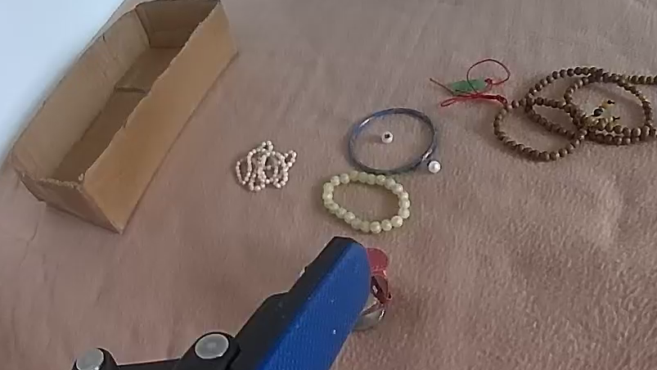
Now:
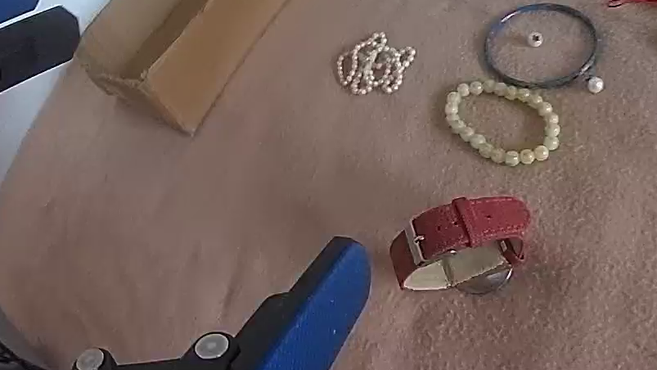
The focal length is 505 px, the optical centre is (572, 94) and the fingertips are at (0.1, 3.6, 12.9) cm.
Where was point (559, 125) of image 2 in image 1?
[409, 200]
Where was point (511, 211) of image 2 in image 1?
[380, 266]
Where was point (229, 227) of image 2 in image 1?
[162, 304]
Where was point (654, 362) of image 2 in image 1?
[499, 363]
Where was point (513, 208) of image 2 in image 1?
[381, 263]
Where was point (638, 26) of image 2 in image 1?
[466, 119]
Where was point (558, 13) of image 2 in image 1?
[403, 115]
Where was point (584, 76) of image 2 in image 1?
[425, 161]
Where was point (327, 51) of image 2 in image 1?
[227, 159]
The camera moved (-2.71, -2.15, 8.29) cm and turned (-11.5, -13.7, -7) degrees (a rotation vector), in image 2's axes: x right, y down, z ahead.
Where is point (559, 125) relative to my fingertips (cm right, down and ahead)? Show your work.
Same point in image 1: (409, 200)
Lens distortion: too large to triangulate
Depth ≈ 26.9 cm
Right of the camera = (x - centre x) · depth / focal length = (559 - 572) · 26.9 / 505 = -0.7 cm
Down from the camera = (y - centre y) · depth / focal length = (125 - 94) · 26.9 / 505 = 1.7 cm
Offset = (right, down, depth) - fingertips = (-0.7, 1.7, 26.9) - (0.1, 3.6, 12.9) = (-0.8, -1.9, 14.0) cm
Between the fingers? no
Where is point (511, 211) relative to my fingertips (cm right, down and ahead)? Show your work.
Same point in image 1: (380, 266)
Lens distortion: too large to triangulate
Depth ≈ 19.9 cm
Right of the camera = (x - centre x) · depth / focal length = (511 - 572) · 19.9 / 505 = -2.4 cm
Down from the camera = (y - centre y) · depth / focal length = (211 - 94) · 19.9 / 505 = 4.6 cm
Offset = (right, down, depth) - fingertips = (-2.4, 4.6, 19.9) - (0.1, 3.6, 12.9) = (-2.5, 1.0, 7.0) cm
Between the fingers? no
